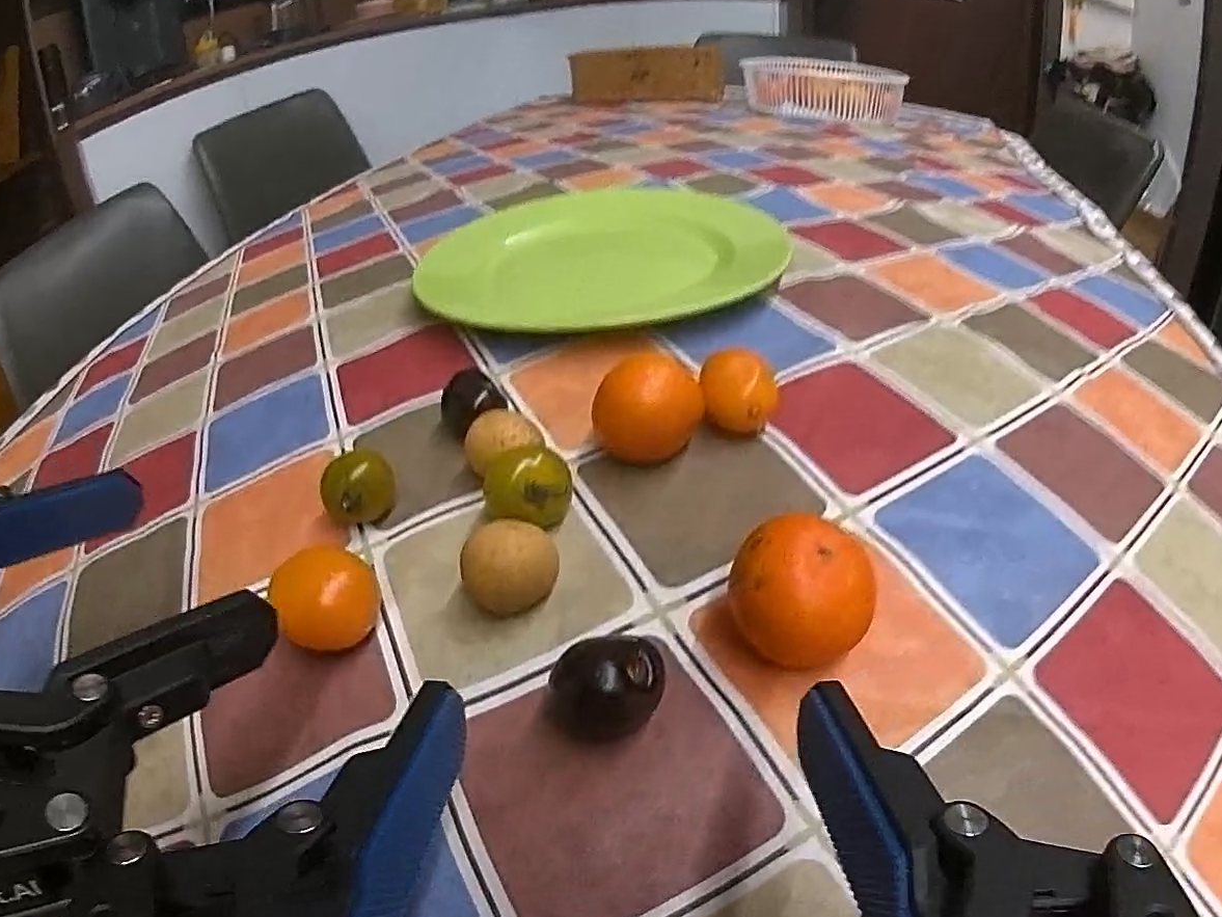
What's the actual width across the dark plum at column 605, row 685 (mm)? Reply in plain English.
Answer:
The real-world width of the dark plum at column 605, row 685 is close to 28 mm.
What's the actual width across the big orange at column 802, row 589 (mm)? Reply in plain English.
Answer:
The real-world width of the big orange at column 802, row 589 is close to 39 mm.
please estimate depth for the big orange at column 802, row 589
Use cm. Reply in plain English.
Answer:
The depth of the big orange at column 802, row 589 is 15.1 cm.
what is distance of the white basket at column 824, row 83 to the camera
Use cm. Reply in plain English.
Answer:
The camera is separated from the white basket at column 824, row 83 by 72.2 cm.
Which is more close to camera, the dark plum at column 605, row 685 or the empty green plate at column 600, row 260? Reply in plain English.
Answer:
The nearer to the camera, of the dark plum at column 605, row 685 and the empty green plate at column 600, row 260, is the dark plum.
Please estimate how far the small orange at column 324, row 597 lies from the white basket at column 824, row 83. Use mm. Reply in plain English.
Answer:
The distance from the small orange at column 324, row 597 to the white basket at column 824, row 83 is 918 mm.
